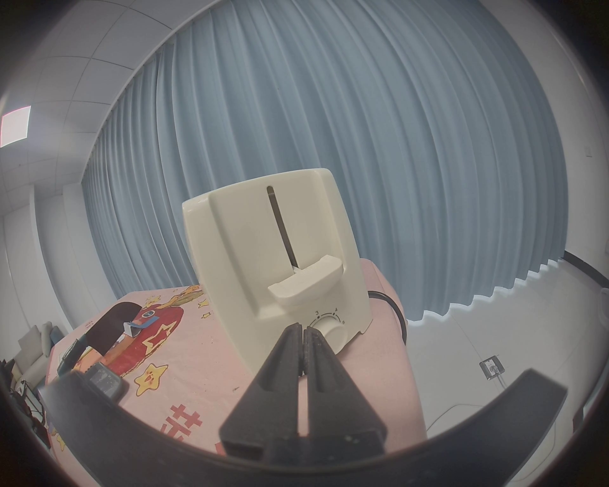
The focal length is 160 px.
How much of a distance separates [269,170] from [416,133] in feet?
2.437

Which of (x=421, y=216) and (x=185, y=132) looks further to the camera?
(x=185, y=132)

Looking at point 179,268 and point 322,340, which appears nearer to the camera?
point 322,340

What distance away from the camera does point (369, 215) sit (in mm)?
768

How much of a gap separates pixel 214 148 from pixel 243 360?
1050mm

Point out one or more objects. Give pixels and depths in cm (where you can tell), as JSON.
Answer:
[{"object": "black power cord", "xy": [392, 303]}, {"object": "lever", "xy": [305, 282], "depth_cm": 9.5}]

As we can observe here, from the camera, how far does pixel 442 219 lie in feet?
2.258

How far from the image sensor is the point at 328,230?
0.120m

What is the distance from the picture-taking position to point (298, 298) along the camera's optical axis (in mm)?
89

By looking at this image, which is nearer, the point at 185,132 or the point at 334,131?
the point at 334,131

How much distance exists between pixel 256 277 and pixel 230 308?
0.082ft

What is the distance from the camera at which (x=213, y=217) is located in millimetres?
81

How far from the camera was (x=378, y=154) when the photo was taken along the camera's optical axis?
0.673 m

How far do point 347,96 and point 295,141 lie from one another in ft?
1.087

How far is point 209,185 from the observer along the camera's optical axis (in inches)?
35.14

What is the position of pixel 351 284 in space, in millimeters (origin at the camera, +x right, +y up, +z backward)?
(38, -34, -130)

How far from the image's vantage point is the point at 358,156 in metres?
0.682

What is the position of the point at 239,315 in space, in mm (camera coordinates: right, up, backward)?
(-39, -44, -91)
